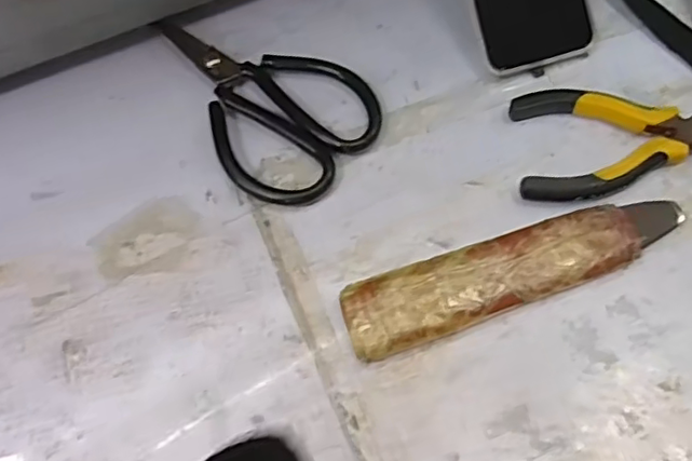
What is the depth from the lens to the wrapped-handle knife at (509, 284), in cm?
34.8
